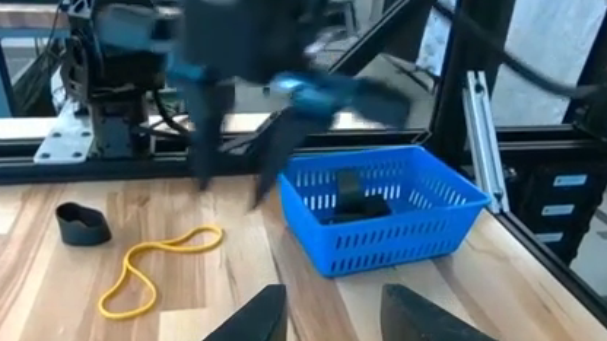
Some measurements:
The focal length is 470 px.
how much further does the gripper need to advance to be level with the blue basket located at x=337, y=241
(in mm) Number only. 226
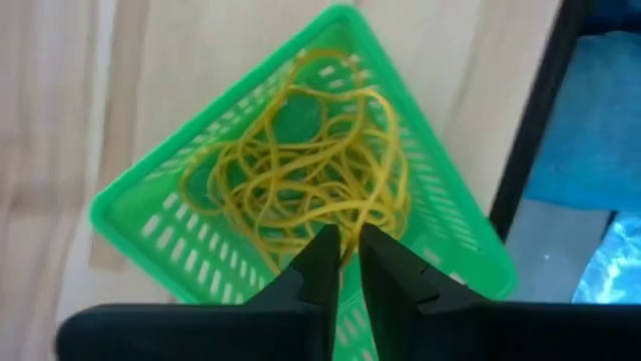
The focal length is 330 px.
how much further does the gripper need to advance to be level with the green basket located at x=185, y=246
(in mm) Number only. 22
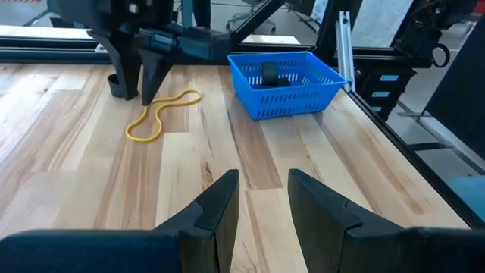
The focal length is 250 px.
how much further does the gripper need to advance to be level with the blue basket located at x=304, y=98
(in mm) Number only. 255
